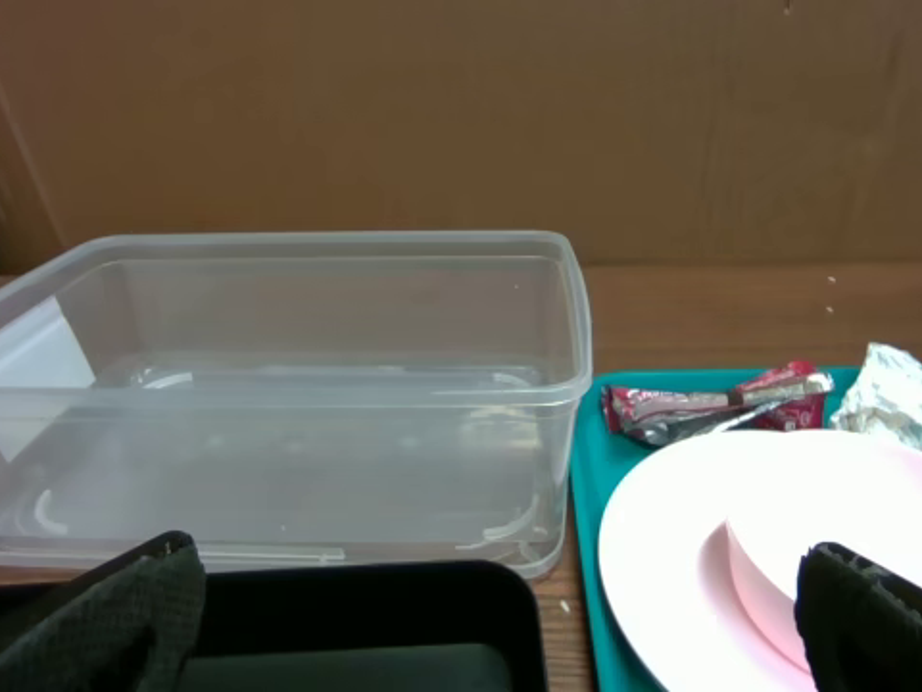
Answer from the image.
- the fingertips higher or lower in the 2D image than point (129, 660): higher
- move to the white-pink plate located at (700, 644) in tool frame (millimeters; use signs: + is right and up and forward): [+80, -144, +101]
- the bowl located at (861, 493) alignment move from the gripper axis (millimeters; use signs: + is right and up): [+172, -120]
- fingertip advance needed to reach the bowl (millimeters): 165
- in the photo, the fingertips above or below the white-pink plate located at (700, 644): above
